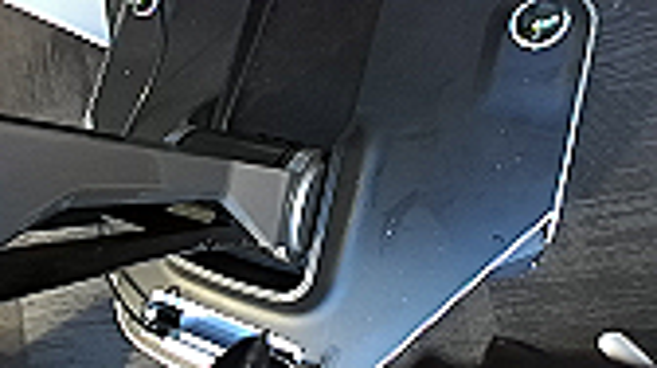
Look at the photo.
Determine whether the spot at (252, 60) or the spot at (25, 52) is closer to the camera. spot at (252, 60)
Determine whether the spot at (541, 84) or the spot at (639, 127) is closer to the camera. spot at (541, 84)
Where along the depth axis is the spot at (252, 80), counting from the camera, in centimetres? 49.8
